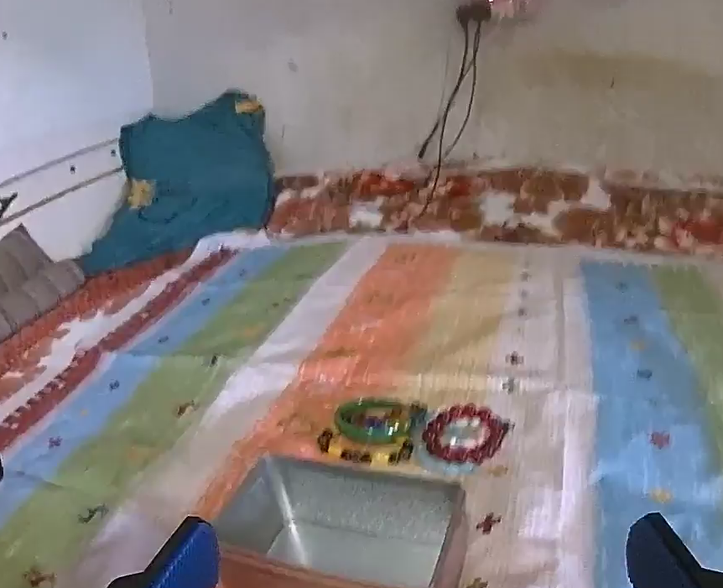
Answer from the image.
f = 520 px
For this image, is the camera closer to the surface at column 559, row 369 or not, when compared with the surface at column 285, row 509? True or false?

false

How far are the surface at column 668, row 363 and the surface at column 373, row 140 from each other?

90.2 centimetres

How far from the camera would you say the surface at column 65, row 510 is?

37.8 centimetres

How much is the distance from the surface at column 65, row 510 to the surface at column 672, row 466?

53.0 centimetres

